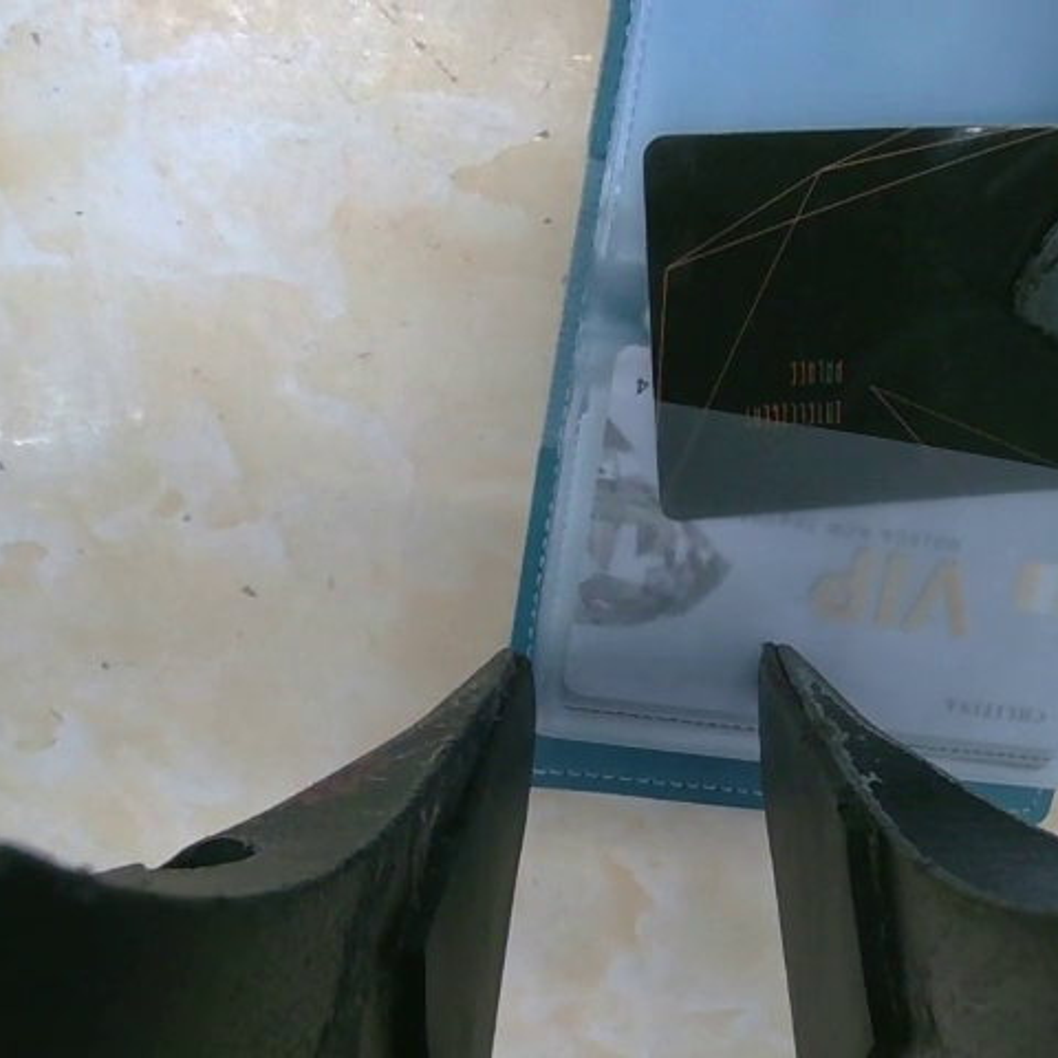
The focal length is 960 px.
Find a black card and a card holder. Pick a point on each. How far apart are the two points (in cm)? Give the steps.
Black card: pixel (854, 369), depth ≈ 13.8 cm
Card holder: pixel (660, 594), depth ≈ 14.4 cm
Offset across the image ≈ 4.3 cm
Depth offset = 14.4 − 13.8 = 0.6 cm
Straight-line distance = √(offset across the image² + depth offset²) = √(4.3² + 0.6²) = 4.3 cm
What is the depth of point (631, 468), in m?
0.139
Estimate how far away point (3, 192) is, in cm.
12.9
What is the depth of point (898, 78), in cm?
12.8
